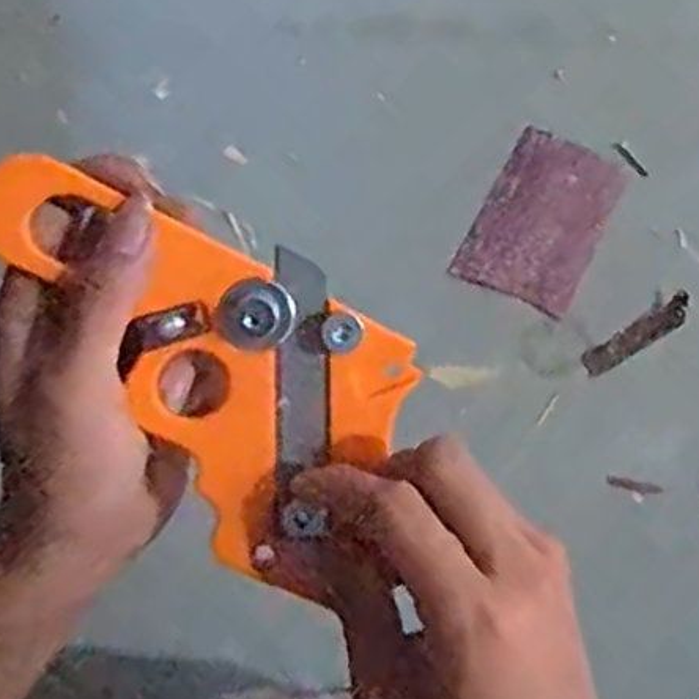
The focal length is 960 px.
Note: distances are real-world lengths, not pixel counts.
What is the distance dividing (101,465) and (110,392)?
2.2 cm

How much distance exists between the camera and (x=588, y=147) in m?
0.659

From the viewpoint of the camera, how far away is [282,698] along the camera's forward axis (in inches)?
19.22

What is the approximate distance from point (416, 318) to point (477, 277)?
51 mm

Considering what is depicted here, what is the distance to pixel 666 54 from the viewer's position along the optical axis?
0.676 m

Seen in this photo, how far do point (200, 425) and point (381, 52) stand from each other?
17.67 inches

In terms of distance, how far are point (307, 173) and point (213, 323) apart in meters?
0.388

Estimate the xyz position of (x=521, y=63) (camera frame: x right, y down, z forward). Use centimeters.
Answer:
(12.9, -21.6, 69.3)

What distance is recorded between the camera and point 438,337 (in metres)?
0.658

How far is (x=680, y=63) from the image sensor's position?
672 millimetres

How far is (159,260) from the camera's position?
32.5 cm

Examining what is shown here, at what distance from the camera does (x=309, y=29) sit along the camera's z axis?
720mm

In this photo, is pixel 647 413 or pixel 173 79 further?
pixel 173 79

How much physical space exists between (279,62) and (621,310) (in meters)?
0.315

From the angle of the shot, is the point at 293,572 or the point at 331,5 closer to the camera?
the point at 293,572

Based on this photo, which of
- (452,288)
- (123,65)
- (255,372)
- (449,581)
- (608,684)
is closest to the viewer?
(449,581)

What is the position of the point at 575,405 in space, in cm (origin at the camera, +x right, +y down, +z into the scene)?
(15.1, 3.7, 63.5)

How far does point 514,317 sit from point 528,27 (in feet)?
0.754

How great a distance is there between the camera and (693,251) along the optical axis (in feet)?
2.092

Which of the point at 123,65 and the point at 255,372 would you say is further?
the point at 123,65

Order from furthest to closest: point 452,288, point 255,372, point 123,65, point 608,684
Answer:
point 123,65, point 452,288, point 608,684, point 255,372

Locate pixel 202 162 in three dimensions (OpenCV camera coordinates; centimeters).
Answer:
(-10.6, -13.9, 71.4)

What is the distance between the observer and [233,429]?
34.0 cm
